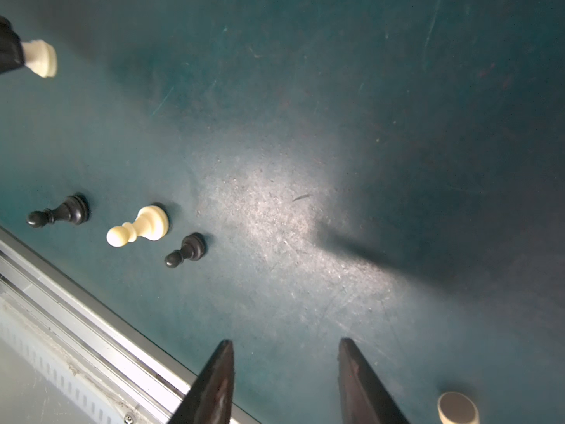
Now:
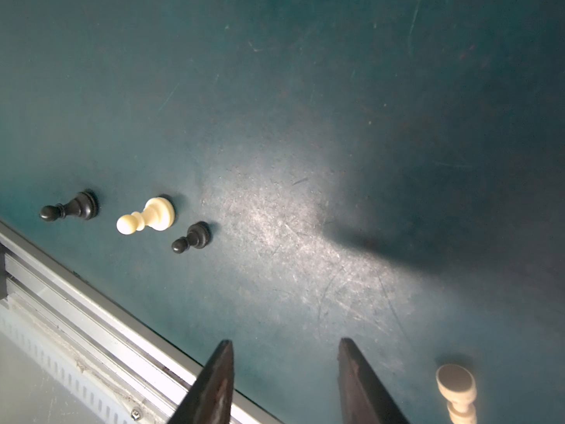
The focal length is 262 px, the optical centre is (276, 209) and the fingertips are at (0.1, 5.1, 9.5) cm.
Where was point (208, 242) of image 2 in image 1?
[203, 254]
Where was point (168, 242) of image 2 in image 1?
[161, 255]
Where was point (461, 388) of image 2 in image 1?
[464, 420]
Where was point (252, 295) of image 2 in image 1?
[249, 310]
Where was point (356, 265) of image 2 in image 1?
[358, 286]
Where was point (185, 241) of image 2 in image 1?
[178, 255]
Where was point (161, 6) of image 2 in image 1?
[155, 4]
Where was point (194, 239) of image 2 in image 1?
[189, 251]
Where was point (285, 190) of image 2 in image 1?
[284, 205]
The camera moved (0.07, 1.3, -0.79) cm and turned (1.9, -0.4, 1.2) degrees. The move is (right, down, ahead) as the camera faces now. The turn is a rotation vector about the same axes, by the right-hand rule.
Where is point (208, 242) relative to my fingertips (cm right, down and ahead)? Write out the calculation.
Match in image 1: (203, 254)
Lens distortion: small
Without the rotation = (203, 254) rotated by (-1.9, 0.4, -1.2) degrees = (206, 264)
Parallax in y = 264 − 242 = 22 px
Pixels from centre = 264 − 209 = 55 px
Depth = (focal length × move down − pixels from centre × move ahead) / parallax = (262 × 1.3 − 55 × (-0.79)) / 22 = (340.6 − (-43.45)) / 22 = 384.05 / 22 = 17.5 cm
Right of the camera ≈ -4.6 cm
Down from the camera ≈ 2.0 cm
Offset = (right, down, depth) − fingertips = (-4.6, 2.0, 17.5) − (0.1, 5.1, 9.5) = (-4.7, -3.1, 8.0) cm
Would closing now pinch that exact spot? no
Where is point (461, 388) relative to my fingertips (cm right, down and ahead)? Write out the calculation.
Match in image 1: (464, 420)
Lens distortion: small
Without the rotation = (464, 420) rotated by (-1.9, 0.4, -1.2) degrees = (477, 432)
Parallax in y = 432 − 388 = 44 px
Pixels from centre = 432 − 209 = 223 px
Depth = (focal length × move down − pixels from centre × move ahead) / parallax = (262 × 1.3 − 223 × (-0.79)) / 44 = (340.6 − (-176.17)) / 44 = 516.77 / 44 = 11.7 cm
Right of the camera ≈ 8.3 cm
Down from the camera ≈ 7.4 cm
Offset = (right, down, depth) − fingertips = (8.3, 7.4, 11.7) − (0.1, 5.1, 9.5) = (8.2, 2.3, 2.2) cm
Would closing now pinch that exact spot? no
